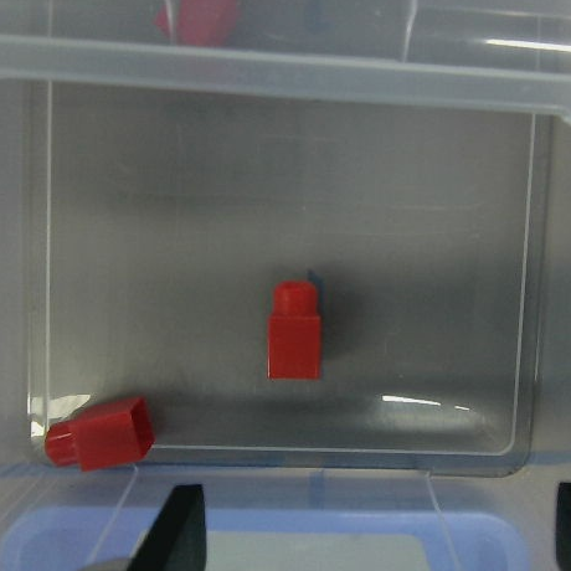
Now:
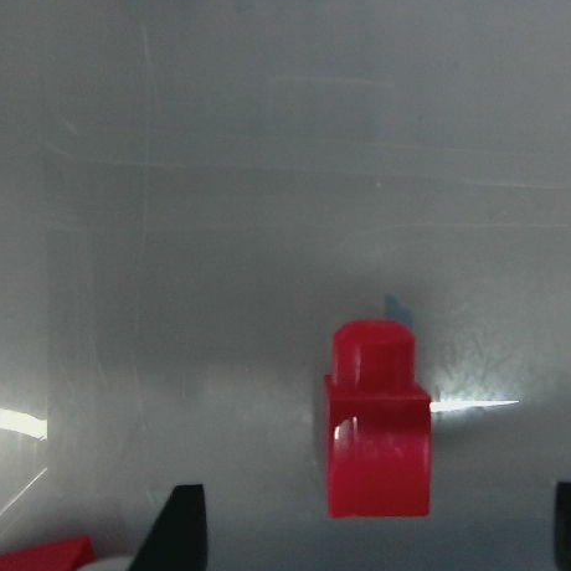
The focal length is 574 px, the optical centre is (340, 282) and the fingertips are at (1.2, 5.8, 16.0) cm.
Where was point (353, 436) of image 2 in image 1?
[280, 336]
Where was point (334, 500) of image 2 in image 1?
[271, 369]
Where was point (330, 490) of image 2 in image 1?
[269, 364]
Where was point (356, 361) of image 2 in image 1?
[285, 300]
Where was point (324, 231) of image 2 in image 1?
[273, 234]
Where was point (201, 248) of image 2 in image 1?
[205, 243]
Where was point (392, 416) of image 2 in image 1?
[301, 327]
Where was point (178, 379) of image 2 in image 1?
[192, 312]
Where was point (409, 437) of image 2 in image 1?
[309, 338]
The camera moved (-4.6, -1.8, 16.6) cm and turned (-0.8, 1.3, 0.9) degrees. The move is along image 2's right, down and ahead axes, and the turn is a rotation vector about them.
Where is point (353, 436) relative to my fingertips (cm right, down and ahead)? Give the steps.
In image 1: (280, 336)
Lens distortion: small
Without the rotation = (280, 336) rotated by (0.8, -1.3, -0.9) degrees = (268, 329)
Parallax in y = 329 - 436 = -107 px
Pixels from centre = 329 - 282 = 47 px
Depth = (focal length · move down - pixels from centre · move ahead) / parallax = (574 · (-1.8) - 47 · 16.6) / (-107) = (-1033.2 - 780.2) / (-107) = -1813.4 / (-107) = 16.9 cm
Right of the camera = (x - centre x) · depth / focal length = (353 - 340) · 16.9 / 574 = 0.4 cm
Down from the camera = (y - centre y) · depth / focal length = (436 - 282) · 16.9 / 574 = 4.5 cm
From the fingertips = (right, down, depth) - fingertips = (0.4, 4.5, 16.9) - (1.2, 5.8, 16.0) = (-0.8, -1.3, 0.9) cm
Would the fingertips close on that exact spot? maybe
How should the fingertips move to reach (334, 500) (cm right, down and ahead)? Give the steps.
In image 1: (271, 369)
Lens distortion: small
Without the rotation = (271, 369) rotated by (0.8, -1.3, -0.9) degrees = (259, 362)
Parallax in y = 362 - 500 = -138 px
Pixels from centre = 362 - 282 = 80 px
Depth = (focal length · move down - pixels from centre · move ahead) / parallax = (574 · (-1.8) - 80 · 16.6) / (-138) = (-1033.2 - 1328) / (-138) = -2361.2 / (-138) = 17.1 cm
Right of the camera = (x - centre x) · depth / focal length = (334 - 340) · 17.1 / 574 = -0.2 cm
Down from the camera = (y - centre y) · depth / focal length = (500 - 282) · 17.1 / 574 = 6.5 cm
From the fingertips = (right, down, depth) - fingertips = (-0.2, 6.5, 17.1) - (1.2, 5.8, 16.0) = (-1.4, 0.7, 1.1) cm
Would the fingertips close on that exact spot? maybe
